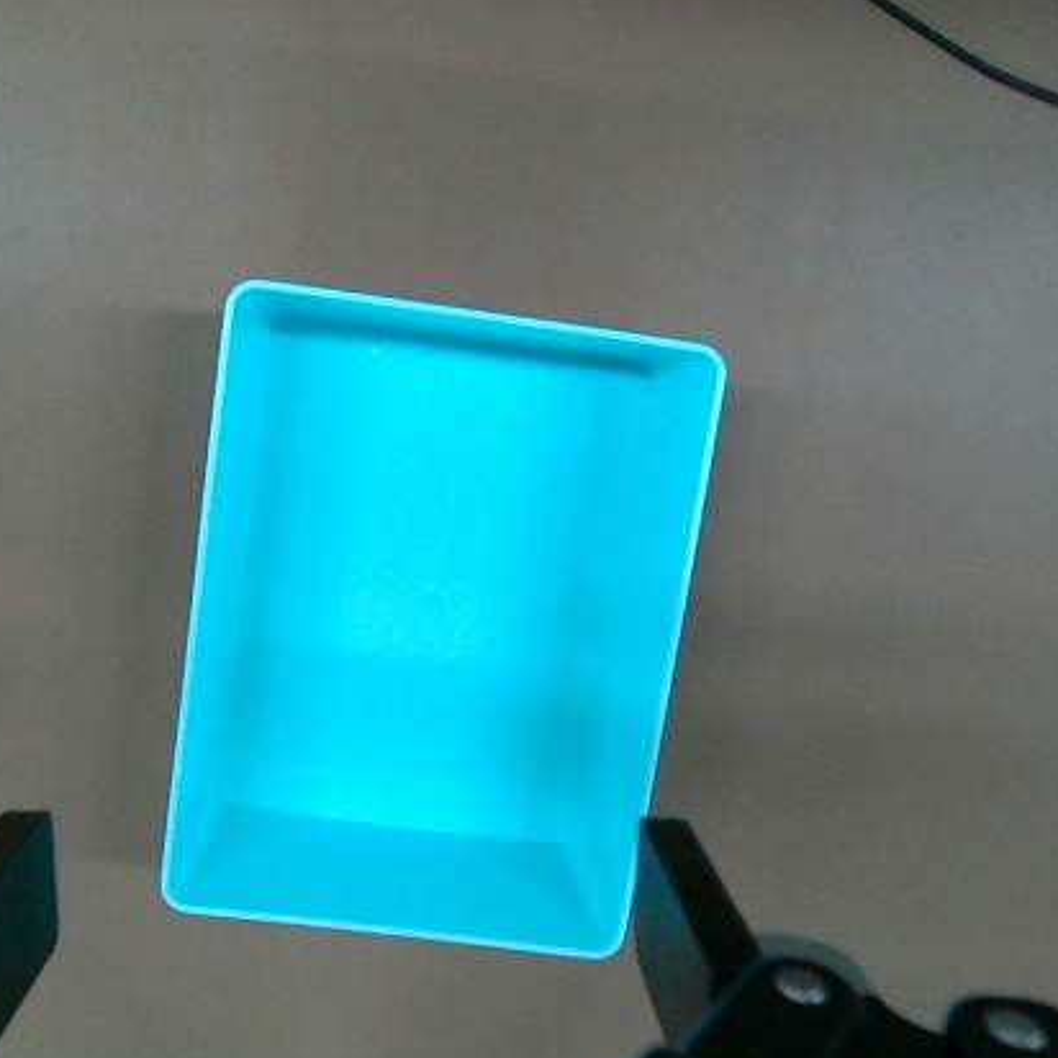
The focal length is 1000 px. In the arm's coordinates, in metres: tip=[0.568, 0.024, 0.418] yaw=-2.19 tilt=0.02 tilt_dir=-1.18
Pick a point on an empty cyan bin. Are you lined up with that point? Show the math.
Empty cyan bin: pixel (440, 884)
Spot straight below the gripper: (387, 509)
Gap right in the image ≈ 0.026 m
Gap up in the image ≈ -0.200 m
Image right, in the arm's axes = (cos(yaw), sin(yaw)) = (cos(-2.19), sin(-2.19)) = (-0.580, -0.814)
Image up, in the arm's axes = (-sin(yaw), cos(yaw)) = (0.814, -0.580)
Move = gap right · image right + gap up · image up = 0.026 · (-0.580, -0.814) + (-0.200) · (0.814, -0.580) = (-0.178, 0.095) m
Target = tip + move = (0.568, 0.024) + (-0.178, 0.095) = (0.390, 0.119) m
Distance to move = √((-0.178)² + 0.095²) = 0.202 m
Lined up (within 0.02 m)? 0.202 ≥ 0.02, so no
